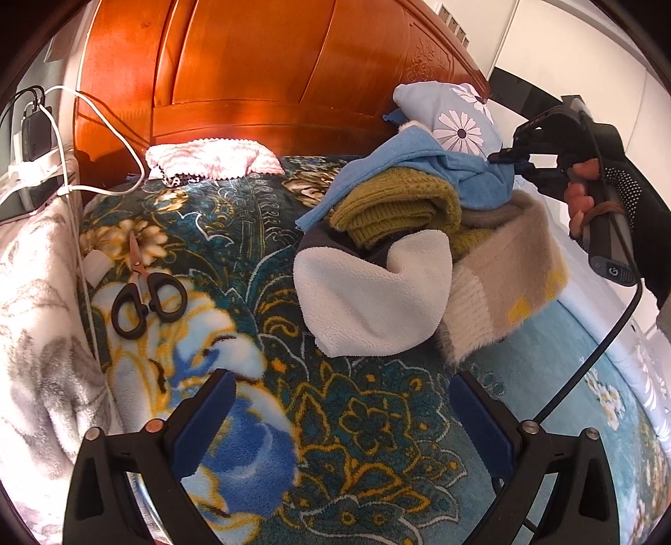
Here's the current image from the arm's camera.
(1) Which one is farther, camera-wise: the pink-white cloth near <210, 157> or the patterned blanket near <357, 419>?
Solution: the pink-white cloth
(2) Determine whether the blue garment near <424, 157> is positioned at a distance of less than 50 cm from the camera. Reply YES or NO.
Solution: YES
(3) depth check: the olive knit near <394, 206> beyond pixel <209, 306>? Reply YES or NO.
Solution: YES
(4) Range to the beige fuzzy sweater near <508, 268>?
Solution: approx. 21.2 cm
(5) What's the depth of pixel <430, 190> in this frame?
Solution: approx. 20.1 cm
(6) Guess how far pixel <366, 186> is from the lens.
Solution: approx. 21.3 cm
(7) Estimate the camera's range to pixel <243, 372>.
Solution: approx. 15.9 cm
